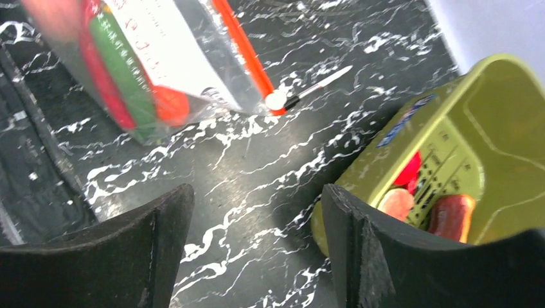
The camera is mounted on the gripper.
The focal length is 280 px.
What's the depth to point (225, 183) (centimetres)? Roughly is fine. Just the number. 40
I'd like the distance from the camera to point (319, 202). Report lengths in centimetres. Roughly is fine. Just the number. 43
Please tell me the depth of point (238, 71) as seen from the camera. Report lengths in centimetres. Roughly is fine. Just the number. 23
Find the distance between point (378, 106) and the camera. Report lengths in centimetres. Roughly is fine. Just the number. 50
